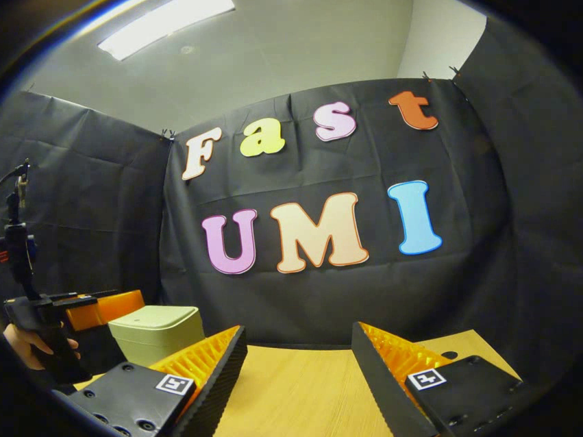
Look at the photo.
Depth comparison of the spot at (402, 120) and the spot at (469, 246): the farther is the spot at (402, 120).
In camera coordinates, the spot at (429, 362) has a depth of 72 mm.
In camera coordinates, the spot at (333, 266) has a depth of 794 mm.
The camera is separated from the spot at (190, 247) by 1060 mm.
